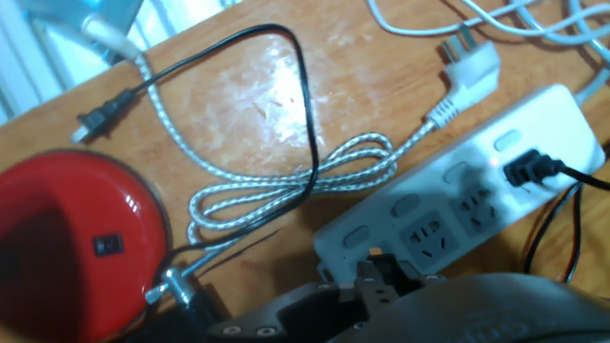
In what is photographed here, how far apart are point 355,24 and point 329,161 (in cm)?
10.7

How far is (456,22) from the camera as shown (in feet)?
1.088

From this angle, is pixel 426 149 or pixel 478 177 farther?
pixel 426 149

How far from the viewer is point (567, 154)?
1.019 ft

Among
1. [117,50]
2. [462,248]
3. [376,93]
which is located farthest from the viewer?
[376,93]

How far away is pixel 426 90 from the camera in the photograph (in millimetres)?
335

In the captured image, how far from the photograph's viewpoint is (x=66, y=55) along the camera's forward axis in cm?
32.5

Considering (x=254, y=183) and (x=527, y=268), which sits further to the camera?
(x=527, y=268)

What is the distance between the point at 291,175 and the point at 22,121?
0.205 metres

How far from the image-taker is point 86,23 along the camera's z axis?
27.7cm

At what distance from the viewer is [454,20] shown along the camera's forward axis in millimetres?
331

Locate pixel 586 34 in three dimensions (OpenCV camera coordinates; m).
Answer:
(0.199, -0.100, 0.311)

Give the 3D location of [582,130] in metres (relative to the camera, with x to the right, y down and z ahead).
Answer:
(0.195, -0.031, 0.310)

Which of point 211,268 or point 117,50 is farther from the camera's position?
point 211,268

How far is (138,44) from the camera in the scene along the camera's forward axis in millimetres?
326

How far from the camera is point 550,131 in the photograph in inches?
12.16

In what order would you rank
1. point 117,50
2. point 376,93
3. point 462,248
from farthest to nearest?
point 376,93, point 462,248, point 117,50

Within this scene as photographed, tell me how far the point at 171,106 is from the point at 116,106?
1.51 inches

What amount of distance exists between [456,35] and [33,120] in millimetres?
316

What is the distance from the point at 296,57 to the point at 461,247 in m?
0.186

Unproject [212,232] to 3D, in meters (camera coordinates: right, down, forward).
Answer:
(-0.075, 0.045, 0.326)

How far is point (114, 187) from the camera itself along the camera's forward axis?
0.306 m
